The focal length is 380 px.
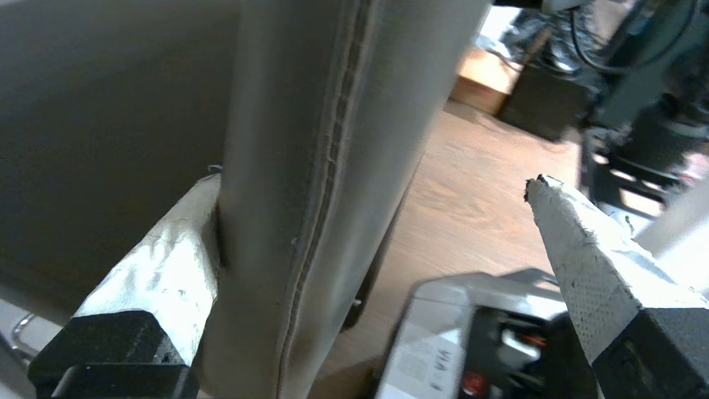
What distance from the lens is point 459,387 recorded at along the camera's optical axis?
51.3 cm

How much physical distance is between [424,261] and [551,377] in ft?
1.70

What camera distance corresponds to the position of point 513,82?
142.3 centimetres

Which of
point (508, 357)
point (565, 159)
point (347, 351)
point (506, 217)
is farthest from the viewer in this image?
point (565, 159)

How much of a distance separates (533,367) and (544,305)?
128 millimetres

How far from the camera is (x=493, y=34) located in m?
1.38

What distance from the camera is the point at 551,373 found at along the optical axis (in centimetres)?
50.6

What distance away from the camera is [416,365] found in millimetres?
520

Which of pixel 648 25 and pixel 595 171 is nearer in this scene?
pixel 595 171

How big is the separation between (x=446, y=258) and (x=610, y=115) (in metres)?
1.03

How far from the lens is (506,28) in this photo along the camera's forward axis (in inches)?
56.16

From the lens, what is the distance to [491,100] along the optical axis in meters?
1.49

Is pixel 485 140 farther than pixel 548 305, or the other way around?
pixel 485 140

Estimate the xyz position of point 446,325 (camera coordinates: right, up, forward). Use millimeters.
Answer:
(142, -194, 584)

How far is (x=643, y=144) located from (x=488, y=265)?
1.847ft

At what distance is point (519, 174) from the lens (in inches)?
55.38

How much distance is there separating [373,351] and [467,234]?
1.604ft

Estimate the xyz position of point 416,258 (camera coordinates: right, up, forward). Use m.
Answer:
(0.165, -0.158, 1.011)

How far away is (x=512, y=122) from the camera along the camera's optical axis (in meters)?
1.53

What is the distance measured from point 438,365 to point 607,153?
0.42 meters

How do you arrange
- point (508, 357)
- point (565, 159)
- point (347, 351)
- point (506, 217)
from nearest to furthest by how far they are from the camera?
point (508, 357)
point (347, 351)
point (506, 217)
point (565, 159)

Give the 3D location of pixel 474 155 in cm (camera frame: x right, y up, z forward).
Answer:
(45.1, 16.6, 144.0)

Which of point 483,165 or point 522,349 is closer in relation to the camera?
point 522,349
